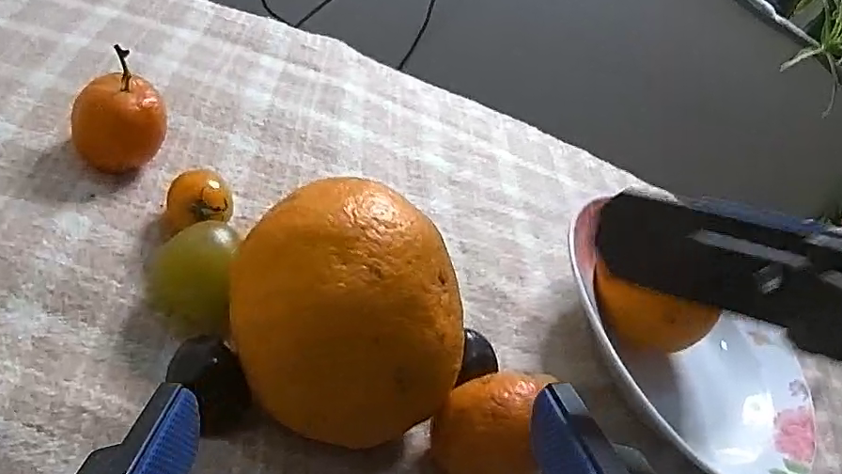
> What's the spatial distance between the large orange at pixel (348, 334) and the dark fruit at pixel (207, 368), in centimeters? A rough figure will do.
4 cm or so.
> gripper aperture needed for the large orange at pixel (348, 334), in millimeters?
My estimate is 60 mm.
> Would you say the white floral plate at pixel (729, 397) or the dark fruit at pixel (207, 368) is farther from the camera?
It would be the white floral plate.
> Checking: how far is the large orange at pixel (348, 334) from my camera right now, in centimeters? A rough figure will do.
13 cm or so.
